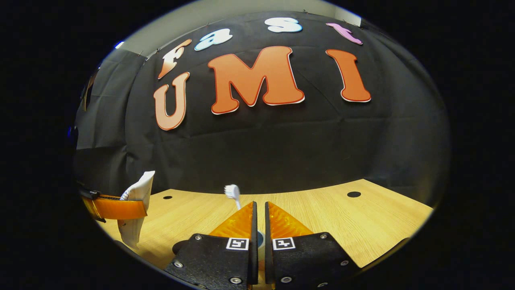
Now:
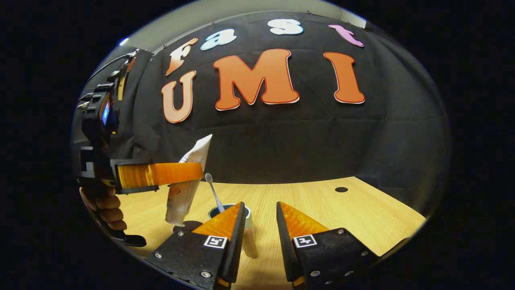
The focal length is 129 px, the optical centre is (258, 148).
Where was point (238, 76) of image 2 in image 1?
[235, 75]
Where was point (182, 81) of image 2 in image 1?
[174, 84]
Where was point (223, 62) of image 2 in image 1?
[219, 61]
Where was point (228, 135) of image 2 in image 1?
[227, 142]
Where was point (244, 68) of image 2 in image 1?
[242, 67]
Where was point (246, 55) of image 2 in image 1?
[243, 53]
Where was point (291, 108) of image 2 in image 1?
[296, 109]
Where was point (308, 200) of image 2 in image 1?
[321, 210]
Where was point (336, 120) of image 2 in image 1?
[344, 120]
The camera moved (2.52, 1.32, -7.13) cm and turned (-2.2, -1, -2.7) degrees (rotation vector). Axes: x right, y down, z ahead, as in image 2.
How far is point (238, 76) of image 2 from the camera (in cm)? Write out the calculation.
Same point in image 1: (235, 75)
Lens distortion: too large to triangulate
Depth by eye: about 57.6 cm
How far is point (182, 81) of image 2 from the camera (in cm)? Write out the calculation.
Same point in image 1: (174, 84)
Lens distortion: too large to triangulate
Depth by eye: about 61.7 cm
